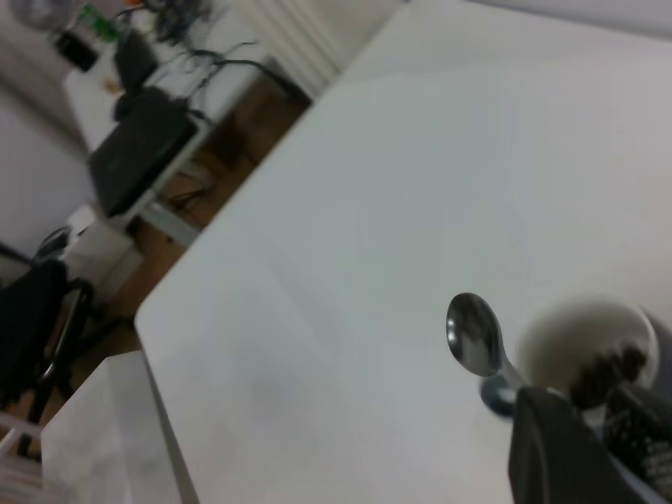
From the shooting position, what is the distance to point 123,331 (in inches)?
98.48

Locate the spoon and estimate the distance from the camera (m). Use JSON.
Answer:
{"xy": [476, 336], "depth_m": 0.202}

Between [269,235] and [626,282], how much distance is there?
17.29 inches

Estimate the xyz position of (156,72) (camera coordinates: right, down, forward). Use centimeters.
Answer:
(-45.7, -48.9, 169.9)

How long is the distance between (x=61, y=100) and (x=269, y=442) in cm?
265.0

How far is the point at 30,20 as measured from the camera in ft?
8.33

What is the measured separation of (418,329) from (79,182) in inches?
103.74

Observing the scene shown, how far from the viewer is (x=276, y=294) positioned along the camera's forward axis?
714mm

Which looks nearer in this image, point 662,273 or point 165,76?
point 662,273

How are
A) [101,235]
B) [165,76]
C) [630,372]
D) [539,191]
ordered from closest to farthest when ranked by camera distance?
[630,372] < [539,191] < [165,76] < [101,235]

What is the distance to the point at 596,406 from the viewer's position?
339mm

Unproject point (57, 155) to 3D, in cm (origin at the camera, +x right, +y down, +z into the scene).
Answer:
(-117.5, -43.9, 277.4)

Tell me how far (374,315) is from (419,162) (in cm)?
17.8

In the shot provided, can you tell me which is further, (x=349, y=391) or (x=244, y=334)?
(x=244, y=334)

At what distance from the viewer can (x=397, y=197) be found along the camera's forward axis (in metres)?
0.66

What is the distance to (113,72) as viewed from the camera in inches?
77.56

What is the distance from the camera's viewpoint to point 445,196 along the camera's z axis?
2.018 ft

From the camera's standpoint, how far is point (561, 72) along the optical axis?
60.2 cm
